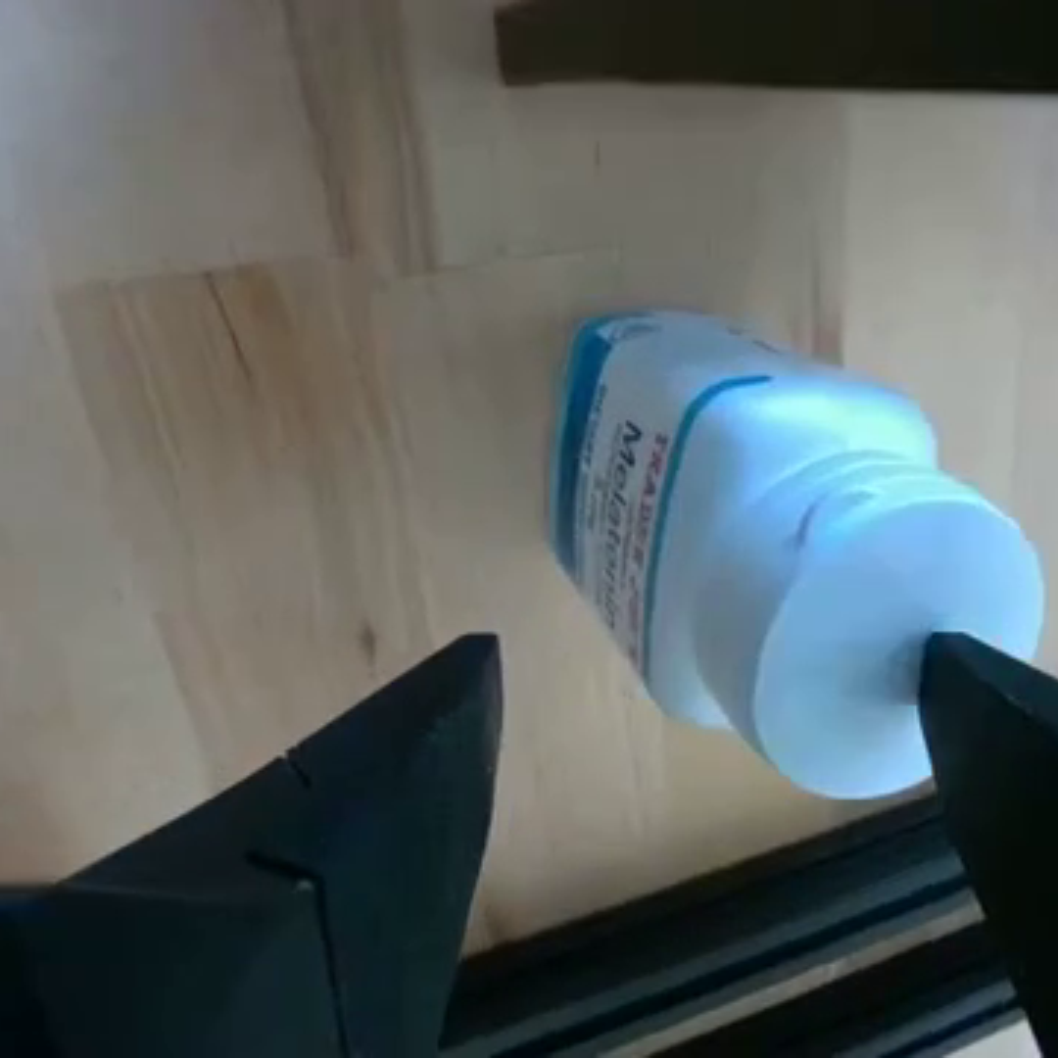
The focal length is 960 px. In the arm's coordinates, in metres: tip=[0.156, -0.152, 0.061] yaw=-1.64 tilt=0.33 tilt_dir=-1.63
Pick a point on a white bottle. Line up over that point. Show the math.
White bottle: pixel (774, 601)
Going straight down, the gripper lands at: (736, 696)
Offset right in the image ≈ 0.003 m
Offset up in the image ≈ 0.012 m
Image right, in the arm's axes = (cos(yaw), sin(yaw)) = (cos(-1.64), sin(-1.64)) = (-0.069, -0.998)
Image up, in the arm's axes = (-sin(yaw), cos(yaw)) = (0.998, -0.069)
Move = offset right × image right + offset up × image up = 0.003 × (-0.069, -0.998) + 0.012 × (0.998, -0.069) = (0.012, -0.004) m
Target = tip + move = (0.156, -0.152) + (0.012, -0.004) = (0.168, -0.156) m
Distance to move = √(0.012² + (-0.004)²) = 0.013 m
Already lined up (within 0.02 m)? 0.013 < 0.02, so yes
